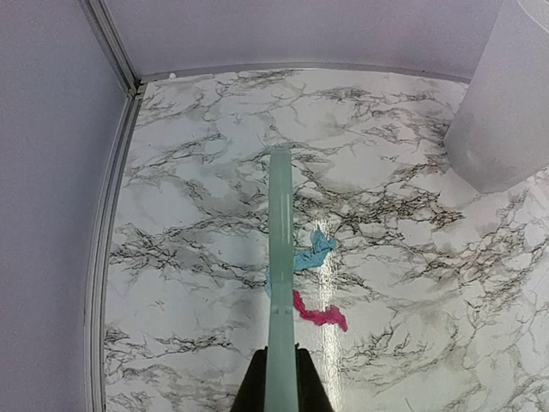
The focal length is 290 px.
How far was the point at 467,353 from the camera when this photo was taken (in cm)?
31.8

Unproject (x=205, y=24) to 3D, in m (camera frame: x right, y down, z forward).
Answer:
(-0.136, -0.342, 0.442)

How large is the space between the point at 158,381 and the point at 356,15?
0.66 m

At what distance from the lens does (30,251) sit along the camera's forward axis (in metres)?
0.28

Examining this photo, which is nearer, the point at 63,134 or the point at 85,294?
the point at 63,134

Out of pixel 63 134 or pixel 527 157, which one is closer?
pixel 527 157

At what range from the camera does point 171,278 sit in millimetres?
365

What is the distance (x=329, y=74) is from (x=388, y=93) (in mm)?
118

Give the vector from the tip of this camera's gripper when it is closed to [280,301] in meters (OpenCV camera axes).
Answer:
(-0.001, -0.016, 0.024)

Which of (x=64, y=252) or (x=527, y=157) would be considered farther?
(x=64, y=252)

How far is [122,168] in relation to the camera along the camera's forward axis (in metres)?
0.45

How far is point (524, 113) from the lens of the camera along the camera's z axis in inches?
9.84

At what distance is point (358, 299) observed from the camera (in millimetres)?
355

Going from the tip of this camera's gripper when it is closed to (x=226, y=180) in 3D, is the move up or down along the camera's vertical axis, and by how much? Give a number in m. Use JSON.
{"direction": "up", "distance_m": 0.099}

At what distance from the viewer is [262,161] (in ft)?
1.42

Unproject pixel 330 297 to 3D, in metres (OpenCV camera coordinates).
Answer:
(0.065, 0.109, 0.356)

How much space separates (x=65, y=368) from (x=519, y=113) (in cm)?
70.1

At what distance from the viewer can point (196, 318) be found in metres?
0.35

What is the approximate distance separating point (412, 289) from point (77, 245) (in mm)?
504

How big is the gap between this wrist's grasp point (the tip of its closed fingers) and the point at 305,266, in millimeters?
277

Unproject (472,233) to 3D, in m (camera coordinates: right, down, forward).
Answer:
(0.304, 0.034, 0.388)

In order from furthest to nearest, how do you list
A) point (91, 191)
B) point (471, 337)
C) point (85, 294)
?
point (91, 191) → point (85, 294) → point (471, 337)

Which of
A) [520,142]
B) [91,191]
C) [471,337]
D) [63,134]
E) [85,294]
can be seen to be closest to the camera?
[520,142]

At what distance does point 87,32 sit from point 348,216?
547 millimetres

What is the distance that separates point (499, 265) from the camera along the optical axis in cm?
36.6

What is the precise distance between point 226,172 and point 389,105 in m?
0.32

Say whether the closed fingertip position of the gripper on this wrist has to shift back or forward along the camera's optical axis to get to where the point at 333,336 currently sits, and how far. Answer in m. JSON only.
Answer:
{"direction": "forward", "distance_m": 0.244}
